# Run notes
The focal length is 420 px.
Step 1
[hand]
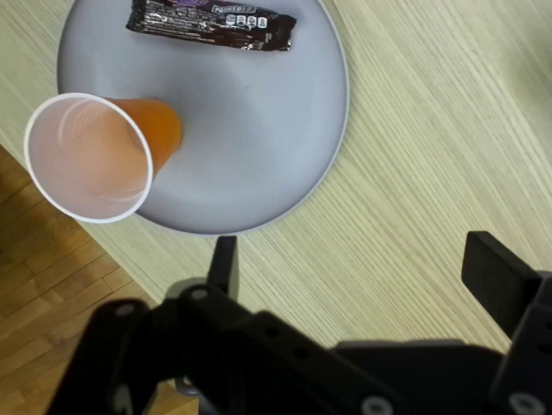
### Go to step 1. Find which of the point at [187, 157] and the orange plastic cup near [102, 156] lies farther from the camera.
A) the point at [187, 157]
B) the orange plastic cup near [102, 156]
A

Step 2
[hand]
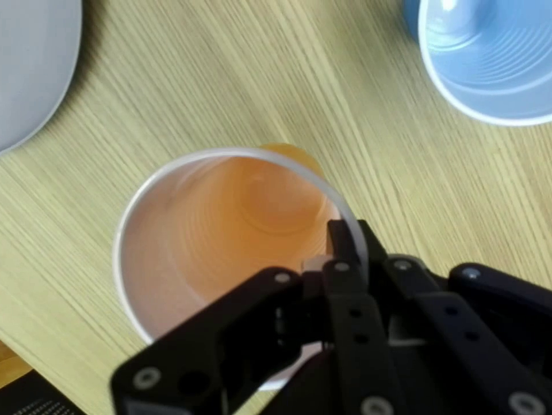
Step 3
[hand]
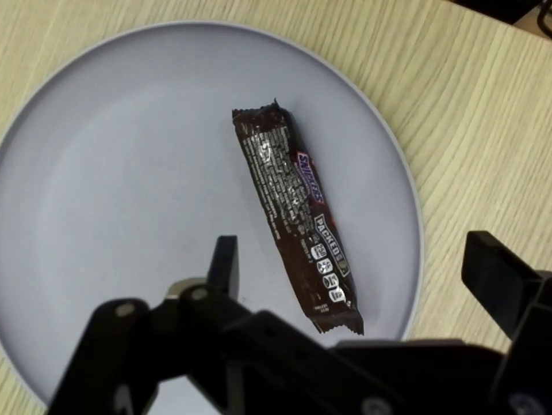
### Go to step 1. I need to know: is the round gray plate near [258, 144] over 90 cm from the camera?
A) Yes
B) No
B

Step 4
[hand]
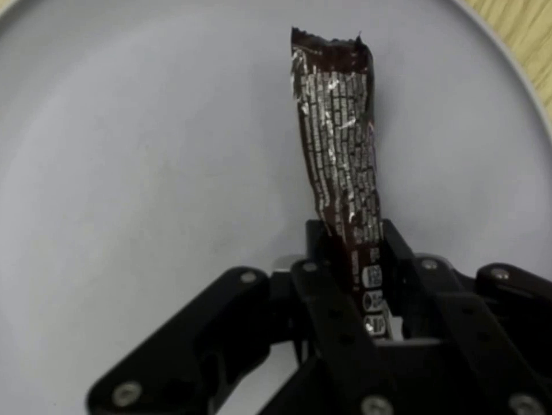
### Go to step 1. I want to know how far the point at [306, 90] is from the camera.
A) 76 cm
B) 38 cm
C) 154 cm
B

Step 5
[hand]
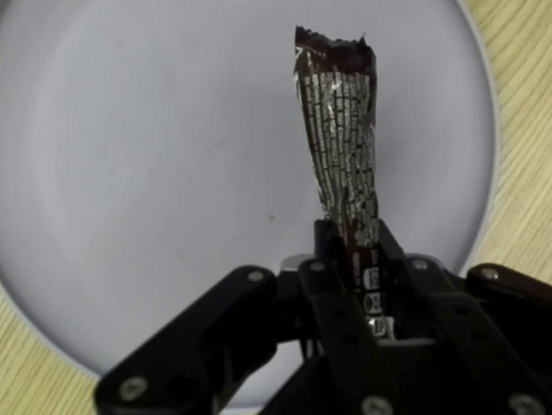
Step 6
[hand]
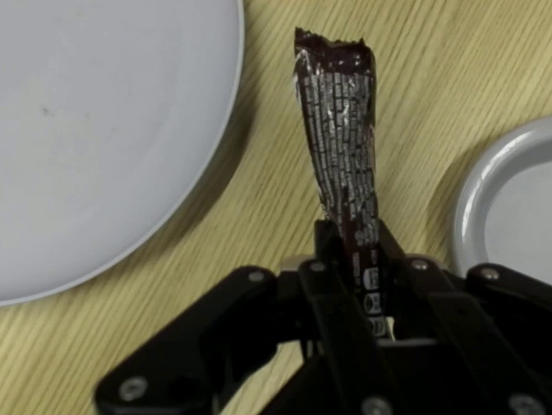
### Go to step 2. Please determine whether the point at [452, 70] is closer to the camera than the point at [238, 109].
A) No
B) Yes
B

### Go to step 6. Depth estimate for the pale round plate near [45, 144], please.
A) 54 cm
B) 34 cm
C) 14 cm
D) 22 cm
D

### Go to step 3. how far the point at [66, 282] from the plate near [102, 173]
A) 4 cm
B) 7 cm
B

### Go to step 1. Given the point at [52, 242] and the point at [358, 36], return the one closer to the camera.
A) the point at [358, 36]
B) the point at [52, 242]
A

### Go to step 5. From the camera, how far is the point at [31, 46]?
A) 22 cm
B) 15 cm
A

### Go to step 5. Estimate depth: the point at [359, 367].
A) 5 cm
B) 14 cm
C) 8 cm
C

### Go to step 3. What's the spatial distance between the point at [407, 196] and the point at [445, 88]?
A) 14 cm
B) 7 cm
B

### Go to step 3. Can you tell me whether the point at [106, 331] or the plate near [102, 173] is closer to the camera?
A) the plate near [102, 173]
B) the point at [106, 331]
B

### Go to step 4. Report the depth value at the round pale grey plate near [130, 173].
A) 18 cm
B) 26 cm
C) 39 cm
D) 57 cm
A

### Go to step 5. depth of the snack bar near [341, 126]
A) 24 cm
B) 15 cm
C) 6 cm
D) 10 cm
B

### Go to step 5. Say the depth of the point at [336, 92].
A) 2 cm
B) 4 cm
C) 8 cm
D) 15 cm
D

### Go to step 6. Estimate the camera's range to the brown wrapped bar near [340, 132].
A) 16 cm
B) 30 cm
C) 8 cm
A

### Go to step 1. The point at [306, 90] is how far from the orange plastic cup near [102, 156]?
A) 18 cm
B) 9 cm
A

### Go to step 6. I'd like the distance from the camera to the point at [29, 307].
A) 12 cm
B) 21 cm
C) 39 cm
B

